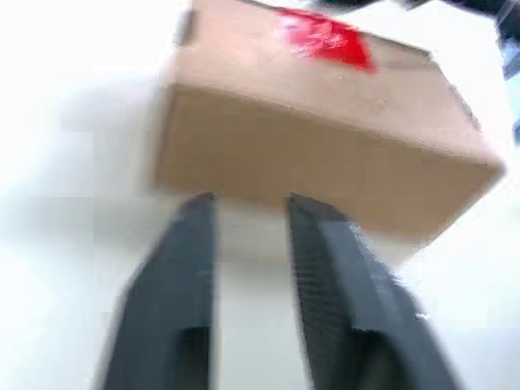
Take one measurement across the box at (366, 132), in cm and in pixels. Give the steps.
Physical size ≈ 13.9 cm
Edges: (169, 83), (501, 167)
Size in the image = sqrt((501 - 169)^2 + (167 - 83)^2) = 342 px
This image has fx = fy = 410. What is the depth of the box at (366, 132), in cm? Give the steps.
Distance = focal length * physical size / size in the image = 410 * 13.9 / 342 = 16.7 cm
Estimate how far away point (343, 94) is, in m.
0.169
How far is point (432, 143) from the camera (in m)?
0.162
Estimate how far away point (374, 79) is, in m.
0.186
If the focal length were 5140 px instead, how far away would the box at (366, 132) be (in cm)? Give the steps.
Distance = focal length * physical size / size in the image = 5140 * 13.9 / 342 = 208.9 cm
